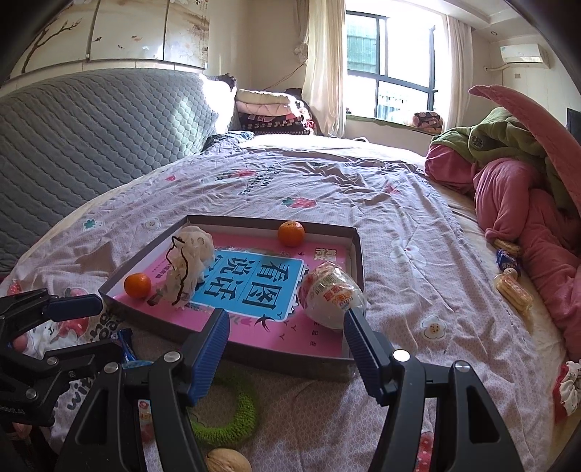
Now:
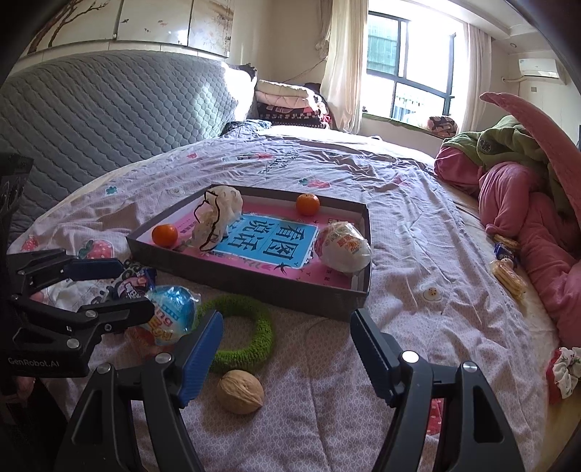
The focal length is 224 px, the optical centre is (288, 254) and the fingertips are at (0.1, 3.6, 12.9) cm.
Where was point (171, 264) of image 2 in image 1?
[145, 324]
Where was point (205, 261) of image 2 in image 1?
[177, 324]
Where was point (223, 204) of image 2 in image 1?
[191, 253]
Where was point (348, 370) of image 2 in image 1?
[339, 443]
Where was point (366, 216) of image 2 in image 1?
[357, 242]
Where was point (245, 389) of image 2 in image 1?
[231, 469]
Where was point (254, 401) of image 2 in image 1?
out of view
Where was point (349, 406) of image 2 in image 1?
out of view
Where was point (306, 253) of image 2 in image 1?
[290, 298]
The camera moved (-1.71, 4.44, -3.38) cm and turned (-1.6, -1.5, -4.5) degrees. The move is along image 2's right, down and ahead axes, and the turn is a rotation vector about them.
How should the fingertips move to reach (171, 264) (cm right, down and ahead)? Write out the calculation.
In image 1: (145, 324)
Lens distortion: too large to triangulate
Depth by eye ~ 23.1 cm
Right of the camera ~ -13.3 cm
Down from the camera ~ 1.2 cm
Offset = (right, down, depth) - fingertips = (-13.3, 1.2, 23.1) - (0.1, 3.6, 12.9) = (-13.4, -2.4, 10.2) cm
Between the fingers? no
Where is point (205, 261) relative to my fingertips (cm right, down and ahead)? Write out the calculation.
In image 1: (177, 324)
Lens distortion: too large to triangulate
Depth by eye ~ 21.1 cm
Right of the camera ~ -8.2 cm
Down from the camera ~ 0.7 cm
Offset = (right, down, depth) - fingertips = (-8.2, 0.7, 21.1) - (0.1, 3.6, 12.9) = (-8.3, -2.9, 8.2) cm
Between the fingers? no
